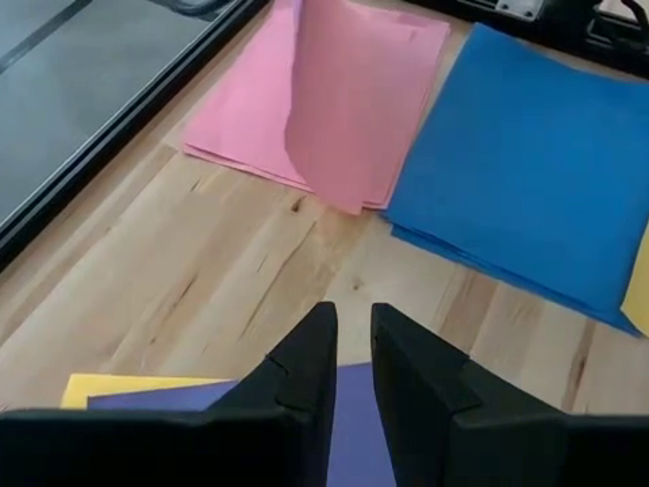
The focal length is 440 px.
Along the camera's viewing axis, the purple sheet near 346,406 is 34.8 centimetres out.
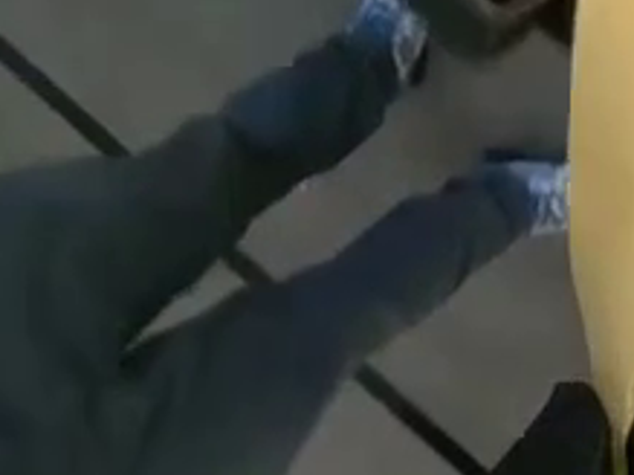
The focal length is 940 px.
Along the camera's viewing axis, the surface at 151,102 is 184.5 centimetres out.
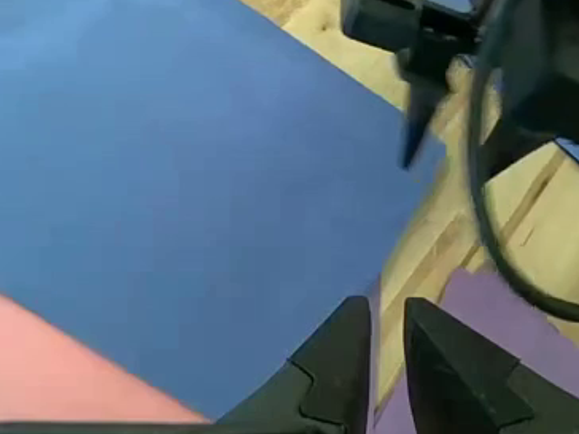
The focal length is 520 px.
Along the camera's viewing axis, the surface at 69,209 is 30.3 centimetres out.
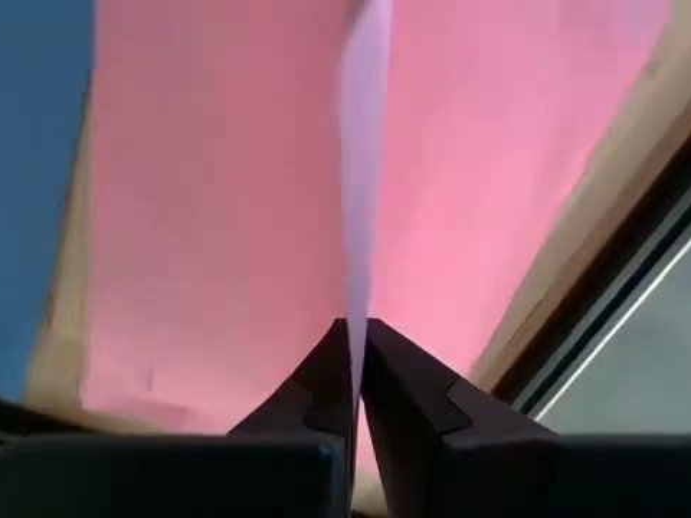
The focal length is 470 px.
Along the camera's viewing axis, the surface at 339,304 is 27.0 centimetres out.
